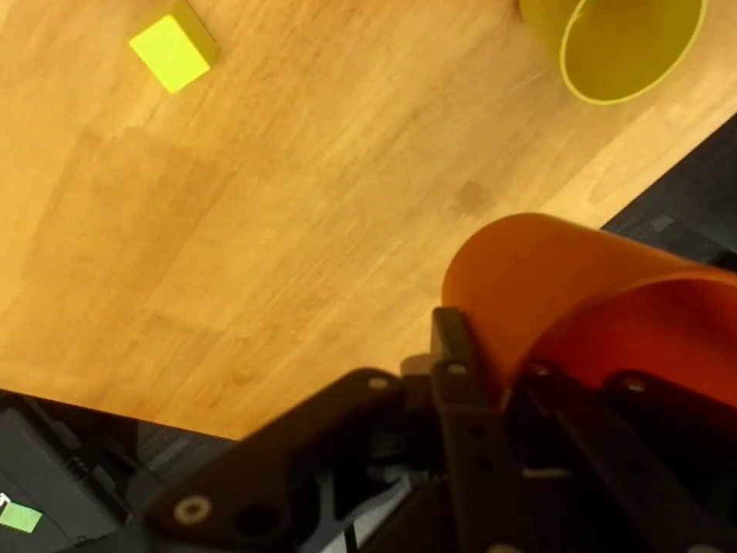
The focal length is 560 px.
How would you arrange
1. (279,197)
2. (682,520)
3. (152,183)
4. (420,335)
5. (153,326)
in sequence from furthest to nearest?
(420,335)
(153,326)
(279,197)
(152,183)
(682,520)

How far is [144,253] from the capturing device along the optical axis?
0.425 metres

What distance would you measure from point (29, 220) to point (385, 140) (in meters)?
0.253

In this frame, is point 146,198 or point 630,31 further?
point 146,198

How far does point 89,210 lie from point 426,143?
0.796 feet

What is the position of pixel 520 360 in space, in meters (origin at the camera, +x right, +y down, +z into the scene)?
(0.035, 0.019, 0.129)

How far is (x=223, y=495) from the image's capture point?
87 mm

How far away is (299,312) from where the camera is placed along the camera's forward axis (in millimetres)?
503

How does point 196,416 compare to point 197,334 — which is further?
point 196,416

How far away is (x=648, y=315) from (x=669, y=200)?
79.1 cm

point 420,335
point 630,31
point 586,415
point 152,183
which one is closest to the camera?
point 586,415

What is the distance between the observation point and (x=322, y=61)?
0.354m

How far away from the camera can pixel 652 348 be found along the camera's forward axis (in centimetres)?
18.1

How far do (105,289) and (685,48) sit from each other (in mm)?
421

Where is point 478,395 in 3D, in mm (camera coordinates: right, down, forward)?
(23, 25, 116)

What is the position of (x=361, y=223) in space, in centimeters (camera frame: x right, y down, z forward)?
(-0.5, -4.2, 45.0)

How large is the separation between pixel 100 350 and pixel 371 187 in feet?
0.901

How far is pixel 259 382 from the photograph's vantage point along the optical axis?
0.560m

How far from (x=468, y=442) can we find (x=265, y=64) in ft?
1.018

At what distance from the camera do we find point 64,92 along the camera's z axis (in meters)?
0.333

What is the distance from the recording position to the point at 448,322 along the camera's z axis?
0.154 meters

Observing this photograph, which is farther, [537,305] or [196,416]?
[196,416]

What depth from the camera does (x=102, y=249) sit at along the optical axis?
414 mm
